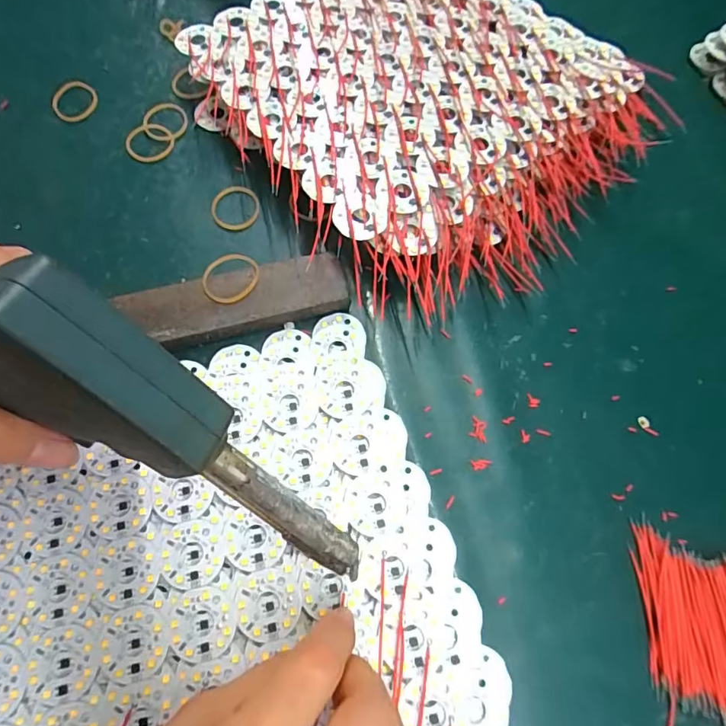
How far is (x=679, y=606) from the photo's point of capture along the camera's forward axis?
0.259 metres

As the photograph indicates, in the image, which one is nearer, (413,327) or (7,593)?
(7,593)

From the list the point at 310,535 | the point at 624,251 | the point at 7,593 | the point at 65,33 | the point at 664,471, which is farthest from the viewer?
the point at 65,33

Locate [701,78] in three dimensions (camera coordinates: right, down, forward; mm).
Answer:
(253, -214, 390)

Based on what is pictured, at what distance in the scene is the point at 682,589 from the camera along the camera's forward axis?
26.2 centimetres

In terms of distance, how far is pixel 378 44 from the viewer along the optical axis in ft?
1.126

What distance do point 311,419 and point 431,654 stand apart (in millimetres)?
125

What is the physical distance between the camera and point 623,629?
10.21 inches

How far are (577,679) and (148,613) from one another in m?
0.204

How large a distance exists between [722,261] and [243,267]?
0.303 metres

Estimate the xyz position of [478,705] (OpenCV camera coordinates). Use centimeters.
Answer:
(5.1, 15.5, 24.0)

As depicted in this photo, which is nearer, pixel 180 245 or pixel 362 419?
pixel 362 419

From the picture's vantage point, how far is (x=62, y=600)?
0.235m

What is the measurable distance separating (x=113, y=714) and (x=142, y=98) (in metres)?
0.367

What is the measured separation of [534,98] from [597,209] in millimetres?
82

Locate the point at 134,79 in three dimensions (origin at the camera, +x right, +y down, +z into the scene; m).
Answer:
(-0.165, -0.203, 0.353)

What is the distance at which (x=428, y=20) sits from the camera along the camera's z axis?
0.350m

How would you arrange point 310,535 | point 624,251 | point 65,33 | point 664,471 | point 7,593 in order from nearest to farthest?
point 310,535, point 7,593, point 664,471, point 624,251, point 65,33

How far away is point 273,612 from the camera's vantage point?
24.3 cm

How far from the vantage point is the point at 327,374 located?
287 millimetres

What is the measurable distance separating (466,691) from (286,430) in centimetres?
14.7

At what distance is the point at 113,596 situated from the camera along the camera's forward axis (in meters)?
0.238

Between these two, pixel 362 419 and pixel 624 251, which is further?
pixel 624 251
